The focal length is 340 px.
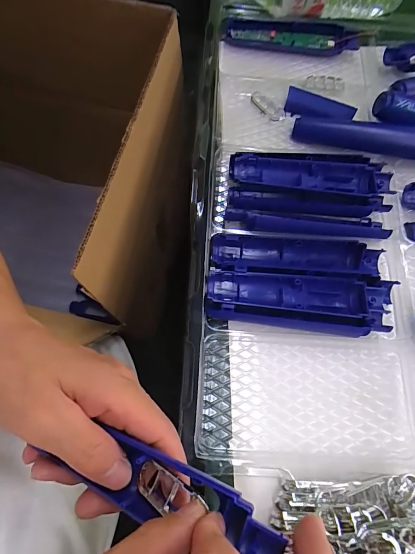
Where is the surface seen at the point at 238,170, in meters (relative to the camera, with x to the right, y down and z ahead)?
(0.032, -0.113, 0.359)

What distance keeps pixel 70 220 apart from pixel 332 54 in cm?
58.6

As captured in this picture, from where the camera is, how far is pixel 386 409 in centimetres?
31.3

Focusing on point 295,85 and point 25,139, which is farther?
point 25,139

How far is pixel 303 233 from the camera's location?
34.6 centimetres

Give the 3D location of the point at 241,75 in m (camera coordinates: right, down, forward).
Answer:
(0.042, -0.250, 0.423)

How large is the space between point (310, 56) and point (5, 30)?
17.56 inches

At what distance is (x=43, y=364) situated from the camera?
197 mm

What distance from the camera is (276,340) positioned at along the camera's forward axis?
1.072 feet

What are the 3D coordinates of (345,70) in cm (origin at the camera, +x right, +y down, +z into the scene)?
(17.2, -25.9, 42.7)

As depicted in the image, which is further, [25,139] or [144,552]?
[25,139]

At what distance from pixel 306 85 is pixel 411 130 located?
13.5cm

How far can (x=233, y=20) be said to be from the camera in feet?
1.390

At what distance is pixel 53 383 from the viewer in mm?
189

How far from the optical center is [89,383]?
7.70 inches

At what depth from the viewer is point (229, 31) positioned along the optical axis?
0.425m

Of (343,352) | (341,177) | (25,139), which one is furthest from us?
(25,139)

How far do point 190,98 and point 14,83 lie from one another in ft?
1.487

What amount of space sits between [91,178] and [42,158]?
0.367 feet

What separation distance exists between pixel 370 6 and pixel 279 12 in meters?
0.118

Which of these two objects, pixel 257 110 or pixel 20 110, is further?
pixel 20 110

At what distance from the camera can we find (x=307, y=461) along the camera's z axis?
295 mm

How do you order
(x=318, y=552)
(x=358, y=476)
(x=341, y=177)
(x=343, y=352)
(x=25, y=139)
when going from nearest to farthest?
1. (x=318, y=552)
2. (x=358, y=476)
3. (x=343, y=352)
4. (x=341, y=177)
5. (x=25, y=139)
